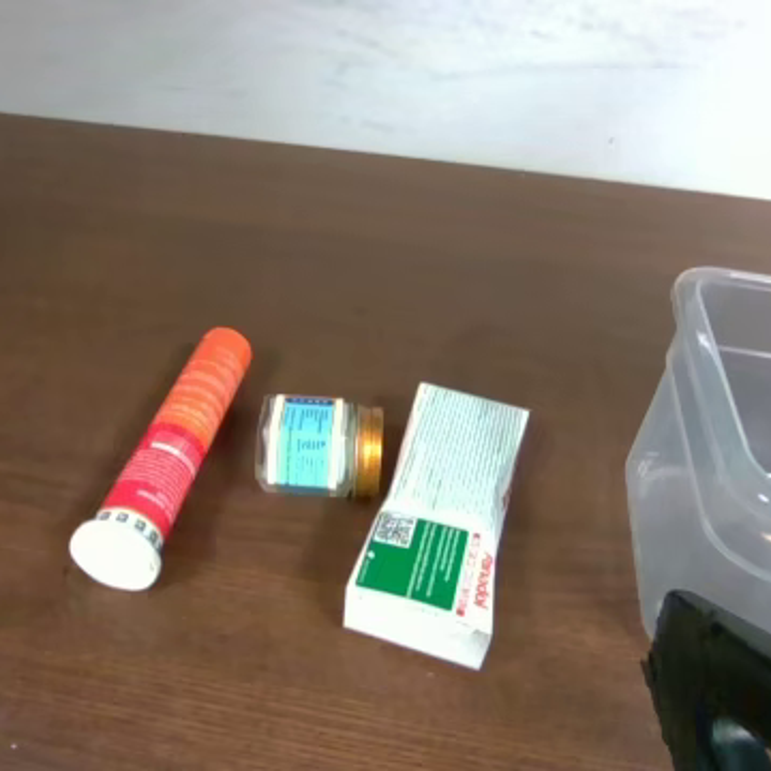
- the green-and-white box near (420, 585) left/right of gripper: right
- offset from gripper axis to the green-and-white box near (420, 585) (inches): 1.4 right, 3.8 down
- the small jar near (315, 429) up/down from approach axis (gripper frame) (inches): 2.7 down
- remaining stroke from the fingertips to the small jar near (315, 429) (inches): 7.0
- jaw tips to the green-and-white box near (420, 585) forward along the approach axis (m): 0.116
